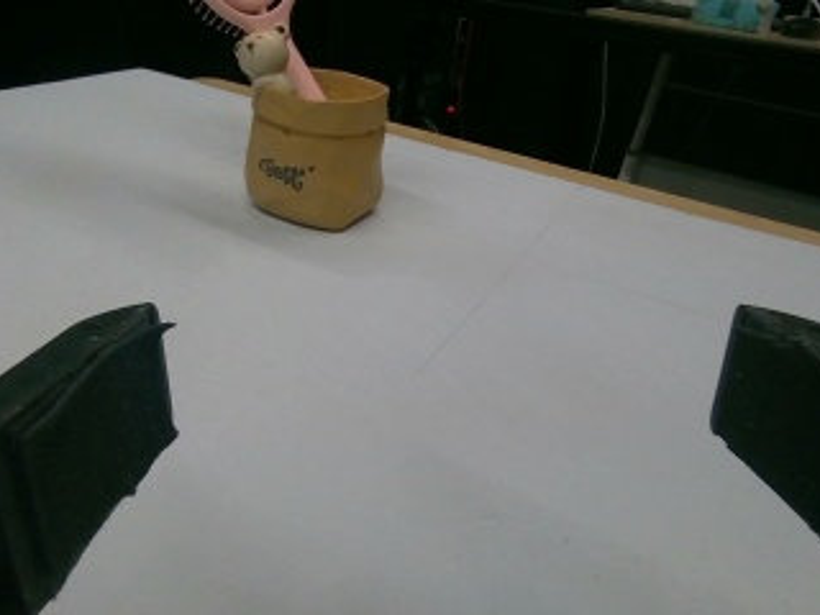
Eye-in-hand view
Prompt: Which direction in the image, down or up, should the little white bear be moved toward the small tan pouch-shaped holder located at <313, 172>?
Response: Down.

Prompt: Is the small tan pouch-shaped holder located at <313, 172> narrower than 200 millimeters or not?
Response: Yes.

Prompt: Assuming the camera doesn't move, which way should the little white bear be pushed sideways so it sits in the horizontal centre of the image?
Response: Right.

